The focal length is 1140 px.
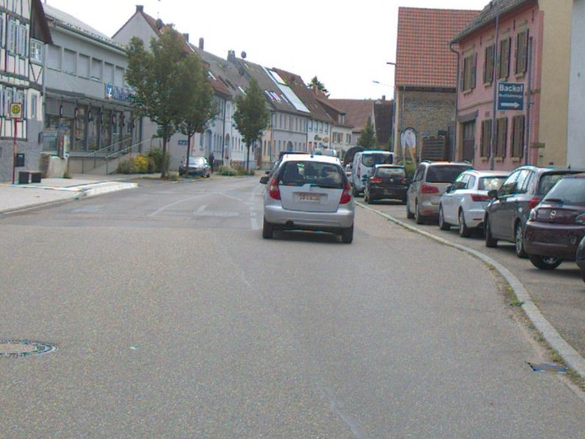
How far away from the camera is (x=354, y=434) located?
6624mm

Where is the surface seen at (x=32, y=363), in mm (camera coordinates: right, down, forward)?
(-1910, 1006, 8420)

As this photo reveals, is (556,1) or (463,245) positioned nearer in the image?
(463,245)

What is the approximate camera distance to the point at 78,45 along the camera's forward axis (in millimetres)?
68515

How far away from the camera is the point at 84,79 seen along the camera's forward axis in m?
70.2

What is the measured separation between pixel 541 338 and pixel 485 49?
41.3 m

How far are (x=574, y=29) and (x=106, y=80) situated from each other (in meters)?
45.3

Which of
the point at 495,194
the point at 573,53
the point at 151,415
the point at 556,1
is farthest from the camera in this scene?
the point at 556,1

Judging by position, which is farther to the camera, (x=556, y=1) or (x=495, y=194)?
(x=556, y=1)

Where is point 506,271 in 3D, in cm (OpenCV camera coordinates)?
(321, 74, 1702)

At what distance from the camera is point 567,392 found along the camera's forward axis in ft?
26.4

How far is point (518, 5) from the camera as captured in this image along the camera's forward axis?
42.3 metres

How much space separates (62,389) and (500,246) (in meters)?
16.2

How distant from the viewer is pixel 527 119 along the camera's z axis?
41.9 m

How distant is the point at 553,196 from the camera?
17179mm

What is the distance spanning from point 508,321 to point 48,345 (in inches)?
191

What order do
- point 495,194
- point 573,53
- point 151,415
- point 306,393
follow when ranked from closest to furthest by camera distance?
point 151,415, point 306,393, point 495,194, point 573,53

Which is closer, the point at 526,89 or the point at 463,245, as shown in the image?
the point at 463,245

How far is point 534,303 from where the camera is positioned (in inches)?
517

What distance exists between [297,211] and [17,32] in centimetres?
2840

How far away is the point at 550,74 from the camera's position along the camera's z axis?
1624 inches

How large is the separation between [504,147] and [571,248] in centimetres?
2973

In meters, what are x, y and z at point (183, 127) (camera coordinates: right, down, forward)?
(-7.52, -6.05, 78.30)
